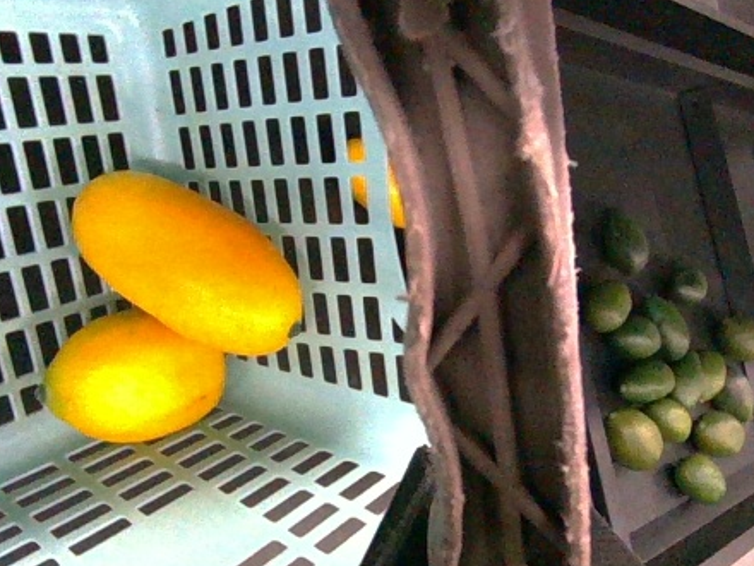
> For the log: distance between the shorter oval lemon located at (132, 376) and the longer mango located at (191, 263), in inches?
2.1 inches
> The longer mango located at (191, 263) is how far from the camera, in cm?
28.0 centimeters from the camera.
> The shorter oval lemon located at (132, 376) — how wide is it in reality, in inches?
Looks like 2.7 inches.
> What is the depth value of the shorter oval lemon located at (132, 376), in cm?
The shorter oval lemon located at (132, 376) sits about 28.6 centimeters away.
